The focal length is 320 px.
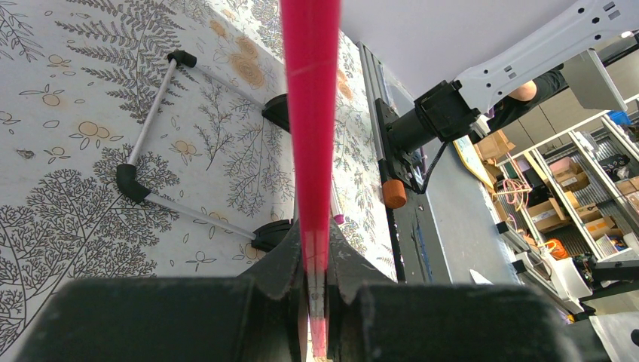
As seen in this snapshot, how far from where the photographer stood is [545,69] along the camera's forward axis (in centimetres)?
39.4

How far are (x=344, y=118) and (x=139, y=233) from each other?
0.354 metres

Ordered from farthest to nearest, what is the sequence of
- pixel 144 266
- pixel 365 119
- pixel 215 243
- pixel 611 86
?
pixel 611 86 > pixel 365 119 > pixel 215 243 > pixel 144 266

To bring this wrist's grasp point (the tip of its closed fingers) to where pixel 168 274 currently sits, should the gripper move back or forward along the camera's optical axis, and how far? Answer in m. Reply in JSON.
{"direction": "forward", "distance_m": 0.042}

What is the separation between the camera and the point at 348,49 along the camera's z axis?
666 millimetres

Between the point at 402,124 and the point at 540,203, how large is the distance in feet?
12.987

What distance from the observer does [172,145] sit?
239 millimetres

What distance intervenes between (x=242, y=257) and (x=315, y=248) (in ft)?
0.567

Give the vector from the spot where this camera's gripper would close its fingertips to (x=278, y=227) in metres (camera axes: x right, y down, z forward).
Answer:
(-0.032, 0.015, 0.109)

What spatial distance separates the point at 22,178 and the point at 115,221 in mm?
47

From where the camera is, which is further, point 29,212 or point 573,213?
point 573,213

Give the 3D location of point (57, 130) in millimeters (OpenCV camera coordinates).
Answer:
(-152, -31, 185)

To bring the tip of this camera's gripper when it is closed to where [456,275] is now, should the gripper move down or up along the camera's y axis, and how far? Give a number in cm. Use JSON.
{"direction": "down", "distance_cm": 12.2}

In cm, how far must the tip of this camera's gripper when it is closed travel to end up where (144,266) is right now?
10.8

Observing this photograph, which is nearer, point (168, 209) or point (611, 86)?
point (168, 209)

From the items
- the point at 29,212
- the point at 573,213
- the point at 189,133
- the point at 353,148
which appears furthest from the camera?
the point at 573,213

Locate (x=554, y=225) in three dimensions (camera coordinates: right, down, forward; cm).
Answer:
(253.2, 44.0, 347.1)

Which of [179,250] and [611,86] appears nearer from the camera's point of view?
[179,250]

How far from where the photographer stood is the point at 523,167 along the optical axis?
398.3 centimetres

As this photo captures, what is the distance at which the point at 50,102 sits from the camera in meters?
0.190

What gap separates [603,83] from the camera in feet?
2.922

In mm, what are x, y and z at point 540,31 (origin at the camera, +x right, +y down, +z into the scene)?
(263, -184, 384)

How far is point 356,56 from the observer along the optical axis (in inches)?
27.06

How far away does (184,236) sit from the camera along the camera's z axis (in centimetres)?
21.0

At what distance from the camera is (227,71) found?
0.332 m

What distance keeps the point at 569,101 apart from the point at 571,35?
4.450 m

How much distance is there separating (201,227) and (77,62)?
137 millimetres
